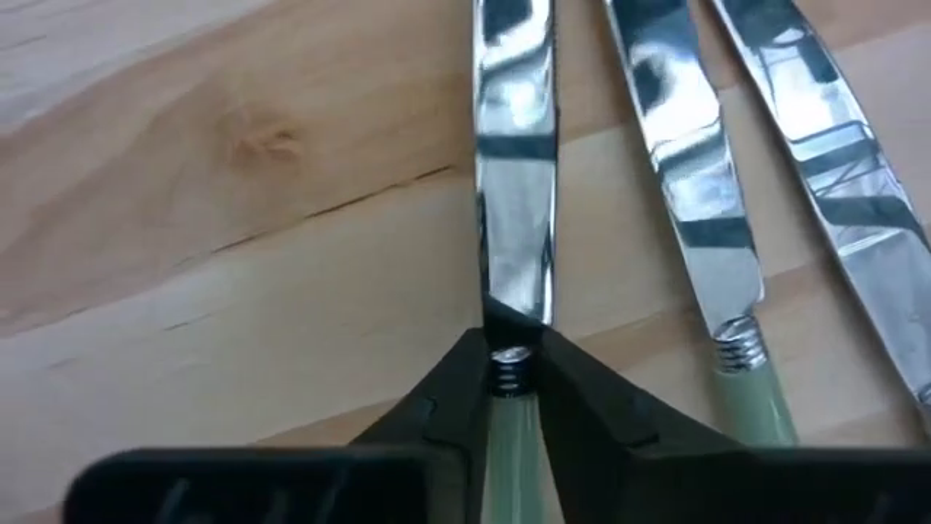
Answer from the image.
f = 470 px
Between saying the green handle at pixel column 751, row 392 is on the photo's right and saying it is on the photo's left, which is the mistake, the first or the second? -> the second
Suppose the picture is reflected across a vertical line. Would the green handle then sit to the left or right of the blade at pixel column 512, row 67? -> left
